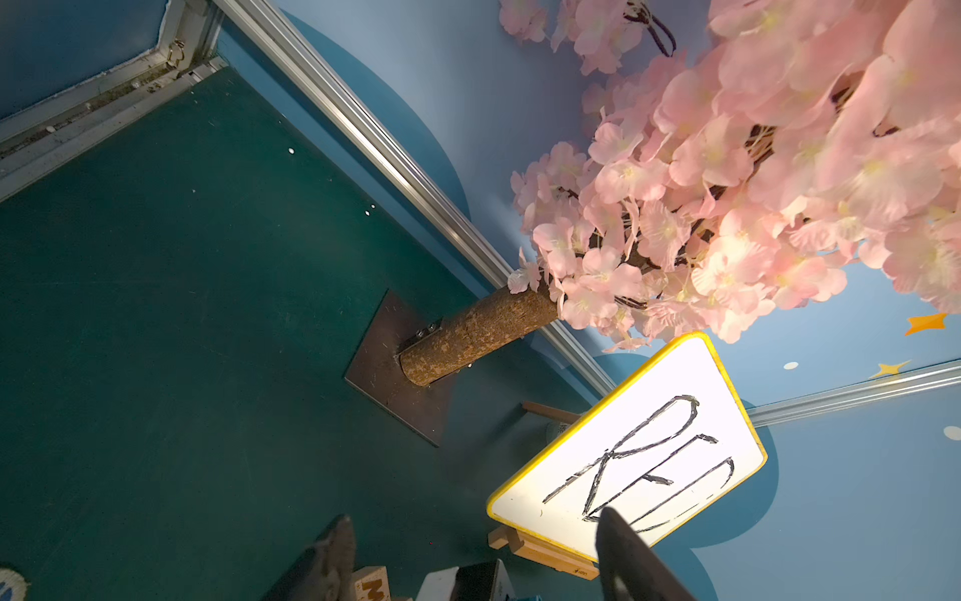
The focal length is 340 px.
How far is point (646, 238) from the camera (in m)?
0.22
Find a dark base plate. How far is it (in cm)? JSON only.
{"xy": [415, 403], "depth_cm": 39.9}
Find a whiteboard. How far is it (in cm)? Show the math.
Pixel: (652, 456)
Edge pixels: (547, 540), (734, 389)
Size in pixels = sqrt((734 - 547)^2 + (540 - 389)^2) = 240 px
Actual size: about 27.2 cm
Distance from the camera = focal length * actual size / size in pixels = 340 * 27.2 / 240 = 38.5 cm
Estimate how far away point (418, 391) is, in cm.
40.8
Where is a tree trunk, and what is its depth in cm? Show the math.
Pixel: (505, 316)
Edge pixels: (465, 310), (487, 353)
Size in pixels = sqrt((487 - 465)^2 + (353 - 310)^2) = 48 px
Actual size: about 4.8 cm
Distance from the camera = focal length * actual size / size in pixels = 340 * 4.8 / 48 = 34.0 cm
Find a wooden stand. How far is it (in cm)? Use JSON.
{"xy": [528, 547], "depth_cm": 38.1}
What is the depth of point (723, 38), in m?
0.17
